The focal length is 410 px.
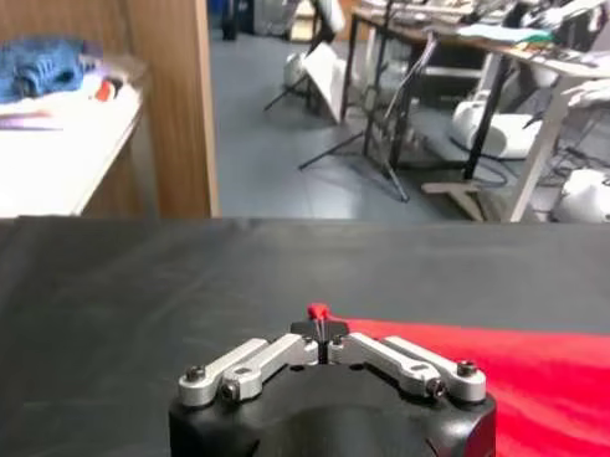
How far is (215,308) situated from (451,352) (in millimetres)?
181

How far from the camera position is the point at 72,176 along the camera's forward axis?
50.5cm

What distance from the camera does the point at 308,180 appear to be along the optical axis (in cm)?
222.6

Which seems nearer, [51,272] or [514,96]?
[51,272]

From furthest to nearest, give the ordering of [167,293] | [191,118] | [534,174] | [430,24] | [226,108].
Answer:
[226,108] → [430,24] → [534,174] → [191,118] → [167,293]

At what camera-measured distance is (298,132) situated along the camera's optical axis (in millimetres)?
2785

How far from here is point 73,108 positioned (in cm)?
60.1

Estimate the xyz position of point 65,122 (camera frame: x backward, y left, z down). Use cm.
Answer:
(-58.9, 35.0, -15.5)

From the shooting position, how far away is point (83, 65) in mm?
697

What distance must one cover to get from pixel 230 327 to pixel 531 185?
1.69 m

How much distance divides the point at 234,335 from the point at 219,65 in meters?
4.27

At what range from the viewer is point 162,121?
3.045 feet

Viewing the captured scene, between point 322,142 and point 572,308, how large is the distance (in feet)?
7.93

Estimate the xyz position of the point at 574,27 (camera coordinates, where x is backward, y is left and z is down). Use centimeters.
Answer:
(-215.8, -143.1, -106.4)

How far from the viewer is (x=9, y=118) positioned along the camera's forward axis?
22.10 inches

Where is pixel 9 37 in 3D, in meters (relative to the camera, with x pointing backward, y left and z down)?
(-0.951, 0.698, -0.449)

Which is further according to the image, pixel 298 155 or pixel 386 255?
pixel 298 155

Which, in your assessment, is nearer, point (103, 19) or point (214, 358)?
point (214, 358)

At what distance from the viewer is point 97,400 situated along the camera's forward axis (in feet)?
0.83

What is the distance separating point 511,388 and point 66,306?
327 mm

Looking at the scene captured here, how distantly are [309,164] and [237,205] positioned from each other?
0.61 m

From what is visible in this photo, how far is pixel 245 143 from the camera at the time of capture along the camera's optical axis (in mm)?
2581

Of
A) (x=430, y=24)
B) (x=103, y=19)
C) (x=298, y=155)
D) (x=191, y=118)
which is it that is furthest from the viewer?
(x=298, y=155)
